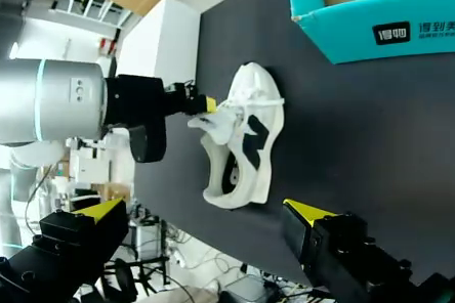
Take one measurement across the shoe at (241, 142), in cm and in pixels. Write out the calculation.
Physical size ≈ 23.2 cm
Edge pixels: (230, 86), (254, 202)
Size in the image = √((254 − 230)² + (202 − 86)²) = 118 px
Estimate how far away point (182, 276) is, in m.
1.730
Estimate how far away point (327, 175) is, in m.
0.316
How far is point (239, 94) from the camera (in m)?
0.402
